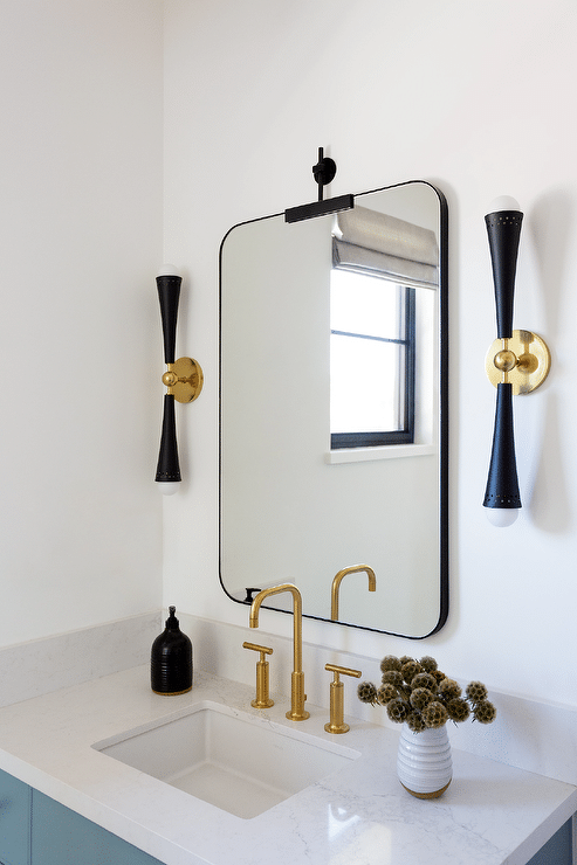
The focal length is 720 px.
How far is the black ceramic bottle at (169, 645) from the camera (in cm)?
157.3
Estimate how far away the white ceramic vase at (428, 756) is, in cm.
111.4
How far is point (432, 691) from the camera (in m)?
1.123
